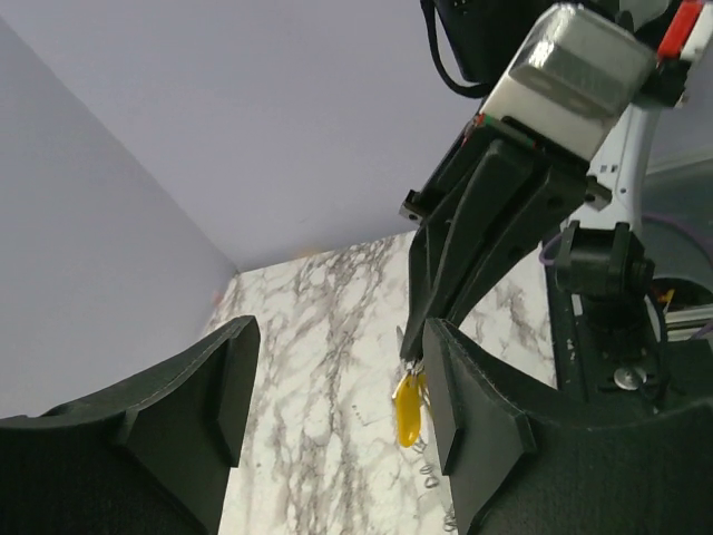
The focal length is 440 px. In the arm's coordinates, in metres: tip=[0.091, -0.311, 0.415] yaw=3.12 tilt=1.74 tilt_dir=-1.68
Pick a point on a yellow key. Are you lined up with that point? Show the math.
Yellow key: pixel (407, 400)
Where the gripper would land, going straight down: below the picture
Offset right in the picture ≈ -0.018 m
Offset up in the picture ≈ 0.045 m
Picture right, in the arm's axes = (cos(yaw), sin(yaw)) = (cos(3.12), sin(3.12)) = (-1.000, 0.022)
Picture up, in the arm's axes = (-sin(yaw), cos(yaw)) = (-0.022, -1.000)
Move = offset right × picture right + offset up × picture up = -0.018 × (-1.000, 0.022) + 0.045 × (-0.022, -1.000) = (0.017, -0.045) m
New position = tip + move = (0.091, -0.311) + (0.017, -0.045) = (0.108, -0.356) m
Length of the move = √(0.017² + (-0.045)²) = 0.048 m
Lined up (within 0.02 m)? 0.048 ≥ 0.02, so no
